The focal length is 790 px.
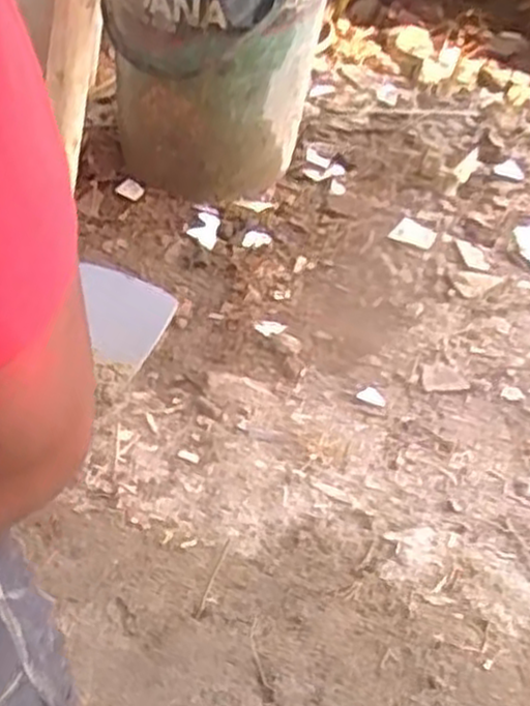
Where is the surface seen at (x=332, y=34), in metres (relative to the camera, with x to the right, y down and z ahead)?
(0.108, -0.543, 1.576)

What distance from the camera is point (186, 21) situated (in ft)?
3.353

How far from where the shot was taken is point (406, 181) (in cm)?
128.4

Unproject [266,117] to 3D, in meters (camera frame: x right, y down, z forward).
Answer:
(-0.004, -0.295, 1.125)

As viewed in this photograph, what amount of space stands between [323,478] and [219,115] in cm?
51.7

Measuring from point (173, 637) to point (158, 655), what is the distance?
23 mm

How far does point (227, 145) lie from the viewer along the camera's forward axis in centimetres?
112.8

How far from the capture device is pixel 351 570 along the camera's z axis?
0.742 meters

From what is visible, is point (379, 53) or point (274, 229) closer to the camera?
point (274, 229)

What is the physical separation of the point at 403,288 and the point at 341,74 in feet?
1.788

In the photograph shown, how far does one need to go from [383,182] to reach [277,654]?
0.813 meters

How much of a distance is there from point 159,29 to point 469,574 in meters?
0.735

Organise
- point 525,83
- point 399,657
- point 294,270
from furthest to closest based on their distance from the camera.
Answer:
point 525,83
point 294,270
point 399,657

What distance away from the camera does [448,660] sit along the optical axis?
0.673 m

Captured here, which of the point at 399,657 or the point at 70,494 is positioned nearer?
the point at 399,657

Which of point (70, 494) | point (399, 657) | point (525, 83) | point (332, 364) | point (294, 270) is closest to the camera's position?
point (399, 657)

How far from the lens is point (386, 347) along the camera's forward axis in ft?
3.355

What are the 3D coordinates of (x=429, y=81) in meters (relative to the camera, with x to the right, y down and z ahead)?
(0.270, -0.445, 1.529)

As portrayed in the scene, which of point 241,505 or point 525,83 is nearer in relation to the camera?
point 241,505

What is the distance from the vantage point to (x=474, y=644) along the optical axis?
0.691 m

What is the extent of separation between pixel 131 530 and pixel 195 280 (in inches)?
16.53

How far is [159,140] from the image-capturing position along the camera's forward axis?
1158 millimetres

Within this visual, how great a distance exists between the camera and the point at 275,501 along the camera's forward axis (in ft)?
2.661
